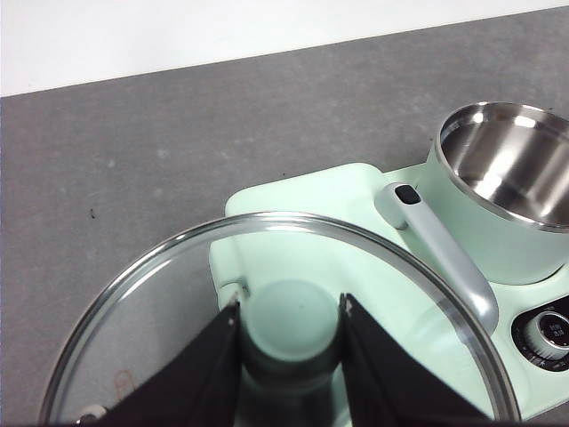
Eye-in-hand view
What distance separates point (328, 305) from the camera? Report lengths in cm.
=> 11.6 centimeters.
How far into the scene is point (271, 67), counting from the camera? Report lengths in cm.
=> 69.0 centimeters.
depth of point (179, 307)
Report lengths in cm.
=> 17.5 centimeters.
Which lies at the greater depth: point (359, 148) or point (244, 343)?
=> Point (359, 148).
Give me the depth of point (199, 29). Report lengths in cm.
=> 63.9 centimeters.
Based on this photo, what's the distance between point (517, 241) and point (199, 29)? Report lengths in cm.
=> 55.0 centimeters.
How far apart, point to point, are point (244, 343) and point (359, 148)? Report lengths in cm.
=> 48.5 centimeters.
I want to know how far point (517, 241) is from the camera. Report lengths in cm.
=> 32.3 centimeters.
